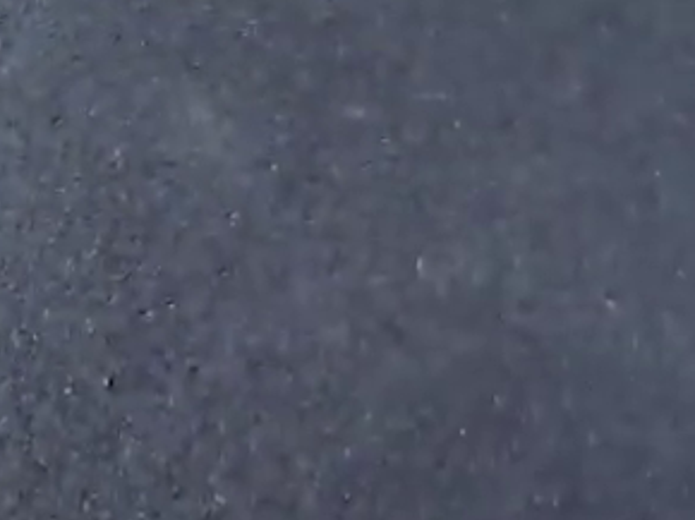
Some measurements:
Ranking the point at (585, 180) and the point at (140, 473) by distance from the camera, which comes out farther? The point at (585, 180) is the farther one.
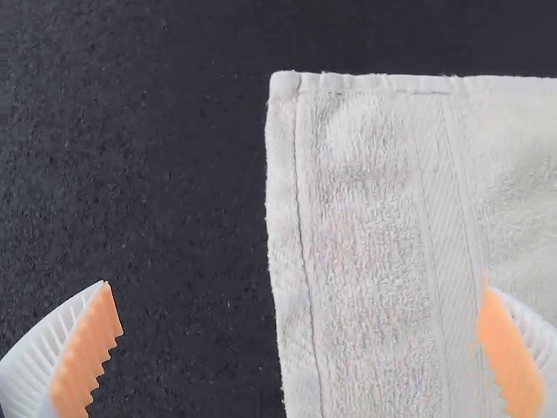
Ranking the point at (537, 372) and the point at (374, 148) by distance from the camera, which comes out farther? The point at (374, 148) is the farther one.
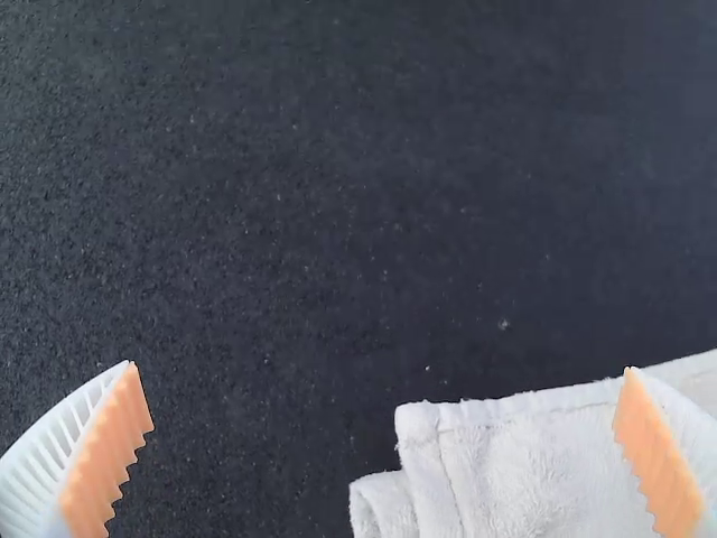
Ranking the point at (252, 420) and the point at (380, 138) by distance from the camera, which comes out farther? The point at (380, 138) is the farther one.
